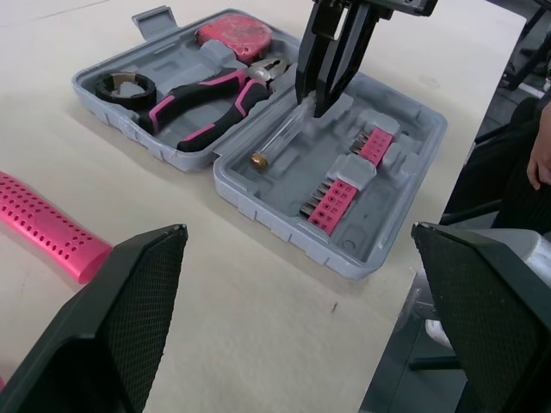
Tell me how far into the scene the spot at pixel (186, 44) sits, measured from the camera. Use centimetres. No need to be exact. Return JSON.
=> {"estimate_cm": 30}
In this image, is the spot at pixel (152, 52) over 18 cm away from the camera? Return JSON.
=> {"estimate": true}
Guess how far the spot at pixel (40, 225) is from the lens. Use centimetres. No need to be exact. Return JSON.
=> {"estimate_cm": 18}
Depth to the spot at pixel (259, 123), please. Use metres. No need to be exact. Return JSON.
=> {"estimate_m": 0.25}
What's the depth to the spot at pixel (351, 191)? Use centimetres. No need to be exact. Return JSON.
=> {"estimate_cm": 22}
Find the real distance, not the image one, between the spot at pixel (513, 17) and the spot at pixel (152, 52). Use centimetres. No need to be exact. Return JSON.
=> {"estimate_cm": 65}
